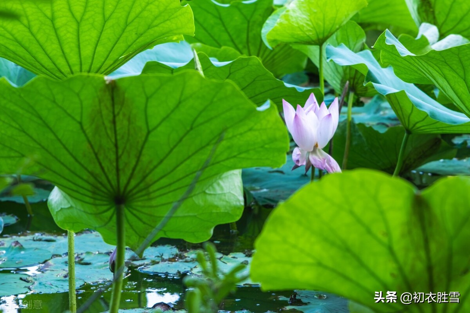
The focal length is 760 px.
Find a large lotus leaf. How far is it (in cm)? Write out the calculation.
Location: (244, 79)
Edge pixels: (146, 63), (321, 97)
Span in pixels = sqrt((321 - 146)^2 + (97 - 63)^2) = 178 px
Physical span ≈ 34.4 cm
Depth = focal length * physical span / span in pixels = 760 * 34.4 / 178 = 146.9 cm
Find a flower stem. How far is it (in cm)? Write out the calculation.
Location: (347, 130)
Edge pixels: (345, 169), (351, 91)
Span in pixels = sqrt((351 - 345)^2 + (169 - 91)^2) = 78 px
Physical span ≈ 18.3 cm
Depth = focal length * physical span / span in pixels = 760 * 18.3 / 78 = 178.3 cm
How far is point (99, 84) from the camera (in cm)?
97.9
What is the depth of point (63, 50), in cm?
122.5
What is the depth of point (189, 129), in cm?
99.5
